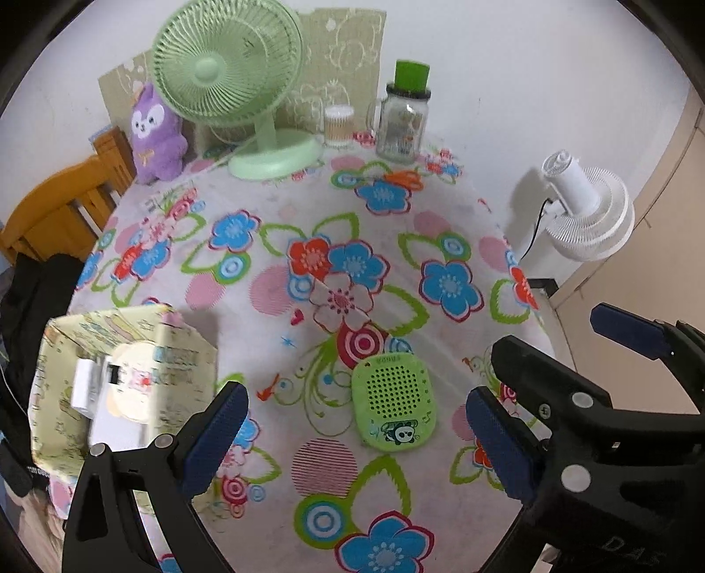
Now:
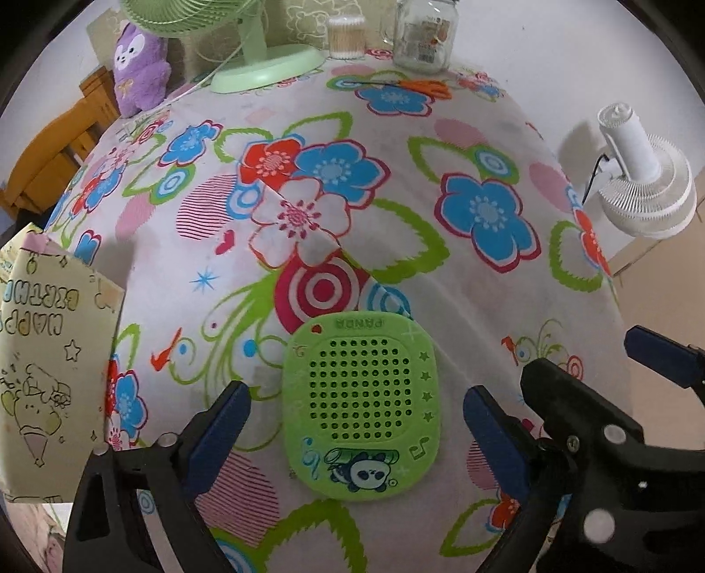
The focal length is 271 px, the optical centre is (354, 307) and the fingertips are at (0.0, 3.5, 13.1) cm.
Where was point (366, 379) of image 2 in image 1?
[396, 386]
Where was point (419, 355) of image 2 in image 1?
[420, 372]
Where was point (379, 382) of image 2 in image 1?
[402, 387]
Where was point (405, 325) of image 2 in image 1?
[411, 357]
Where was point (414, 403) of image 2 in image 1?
[420, 395]
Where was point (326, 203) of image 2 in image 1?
[356, 291]
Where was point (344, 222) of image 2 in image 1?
[369, 303]
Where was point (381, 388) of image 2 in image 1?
[404, 390]
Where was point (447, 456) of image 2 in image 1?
[441, 421]
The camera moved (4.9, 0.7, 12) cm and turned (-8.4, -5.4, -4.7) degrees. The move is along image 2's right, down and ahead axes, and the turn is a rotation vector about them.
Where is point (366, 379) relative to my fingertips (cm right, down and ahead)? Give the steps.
Match in image 1: (396, 386)
Lens distortion: small
With the camera's turn undone = (396, 386) rotated by (8.4, 5.4, 4.7) degrees = (416, 350)
Disparity in x = 416 − 366 = 50 px
Pixels from centre = 416 − 354 = 62 px
Depth = (focal length × move right − pixels from centre × move ahead) ÷ disparity = (271 × 4.9 − 62 × 12) ÷ 50 = (1327.9 − 744) ÷ 50 = 583.9 ÷ 50 = 11.7 cm
Right of the camera = (x − centre x) × depth ÷ focal length = (366 − 354) × 11.7 ÷ 271 = 0.5 cm
Down from the camera = (y − centre y) × depth ÷ focal length = (379 − 307) × 11.7 ÷ 271 = 3.1 cm
Offset = (right, down, depth) − fingertips = (0.5, 3.1, 11.7) − (0.0, 3.5, 13.1) = (0.5, -0.4, -1.4) cm
Between the fingers? yes
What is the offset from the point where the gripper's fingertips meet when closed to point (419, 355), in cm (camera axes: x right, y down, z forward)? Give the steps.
Match in image 1: (420, 372)
Lens distortion: too large to triangulate
Estimated depth ≈ 12.2 cm
Right of the camera = (x − centre x) × depth ÷ focal length = (419 − 354) × 12.2 ÷ 271 = 2.9 cm
Down from the camera = (y − centre y) × depth ÷ focal length = (355 − 307) × 12.2 ÷ 271 = 2.2 cm
Offset = (right, down, depth) − fingertips = (2.9, 2.2, 12.2) − (0.0, 3.5, 13.1) = (2.9, -1.3, -0.9) cm
Between the fingers? maybe
